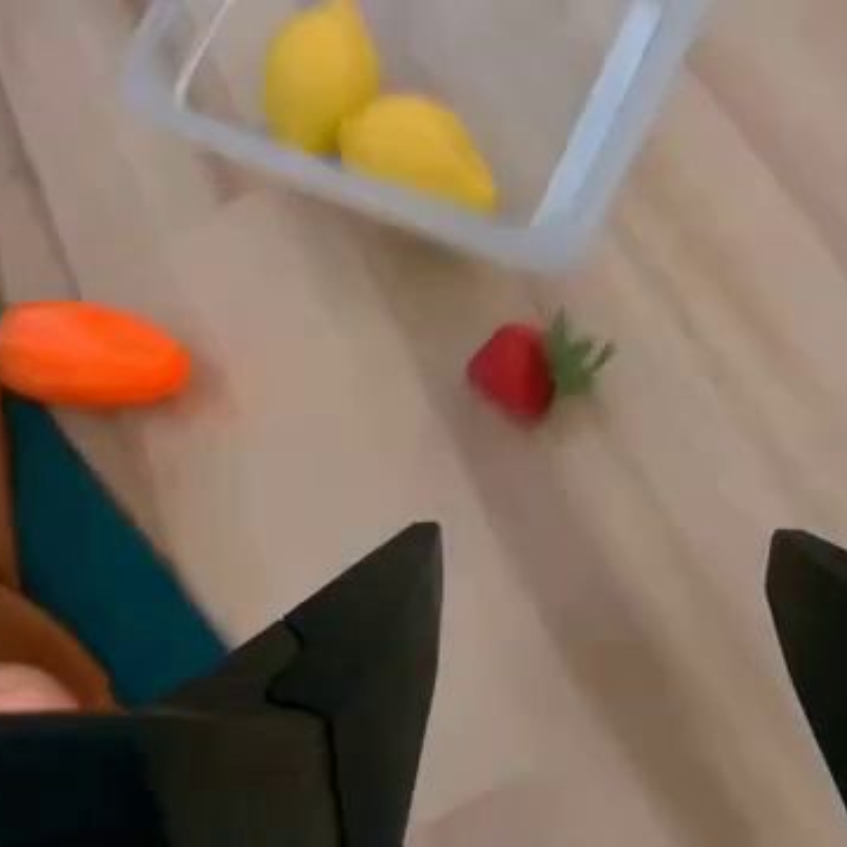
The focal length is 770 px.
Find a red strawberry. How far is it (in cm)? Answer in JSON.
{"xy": [537, 365], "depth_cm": 24.1}
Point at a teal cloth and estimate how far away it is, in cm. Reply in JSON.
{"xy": [97, 577], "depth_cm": 27.8}
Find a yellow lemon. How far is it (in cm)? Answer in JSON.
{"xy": [405, 142], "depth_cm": 24.5}
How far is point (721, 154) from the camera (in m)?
0.272
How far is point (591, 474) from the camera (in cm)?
25.4
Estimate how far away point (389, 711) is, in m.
0.076
